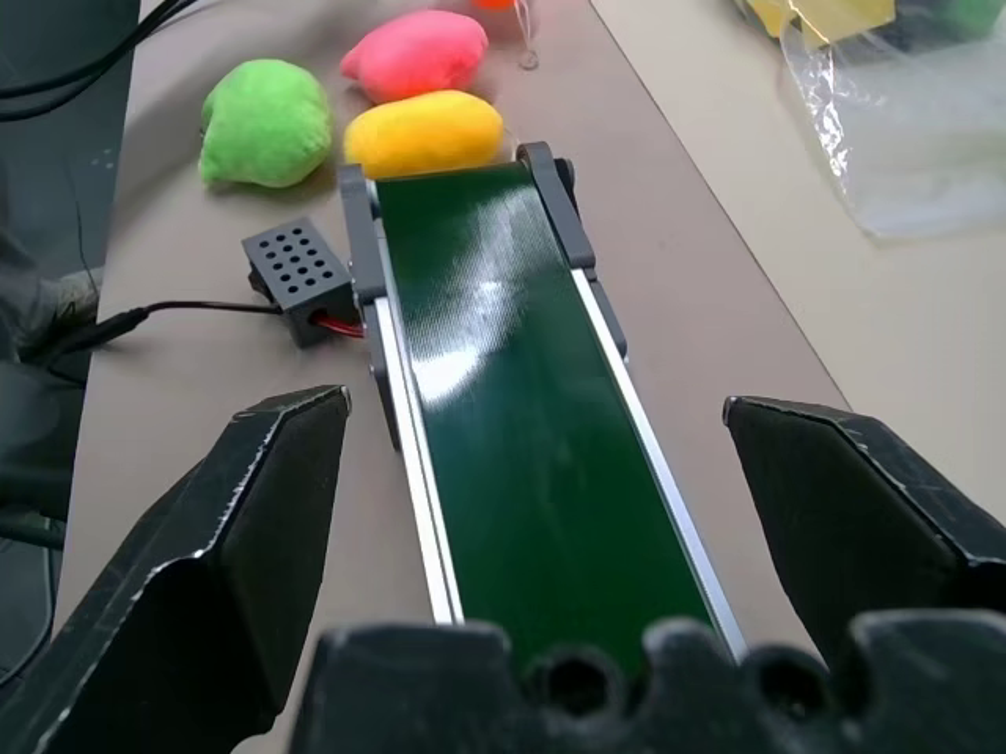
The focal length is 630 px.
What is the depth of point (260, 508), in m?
0.064
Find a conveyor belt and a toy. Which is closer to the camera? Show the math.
Conveyor belt: at (568, 556), depth ≈ 19.3 cm
Toy: at (268, 117), depth ≈ 36.4 cm
Depths: 19.3 < 36.4
Closer to the camera: conveyor belt
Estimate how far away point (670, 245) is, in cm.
37.4
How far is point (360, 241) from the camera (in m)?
0.277
